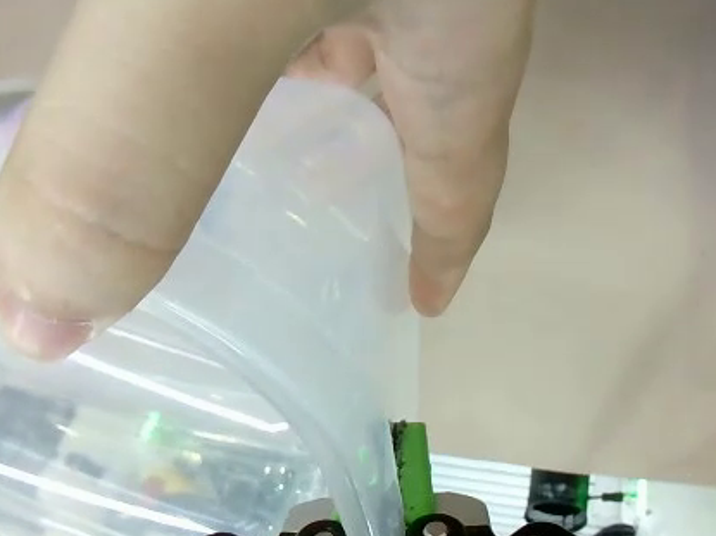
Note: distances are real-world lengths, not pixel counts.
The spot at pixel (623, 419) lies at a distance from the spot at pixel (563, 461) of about 0.09 metres.
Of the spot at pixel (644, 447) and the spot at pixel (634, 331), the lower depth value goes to the spot at pixel (634, 331).
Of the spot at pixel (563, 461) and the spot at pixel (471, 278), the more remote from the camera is the spot at pixel (563, 461).
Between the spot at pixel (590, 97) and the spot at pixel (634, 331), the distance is 0.19 metres.
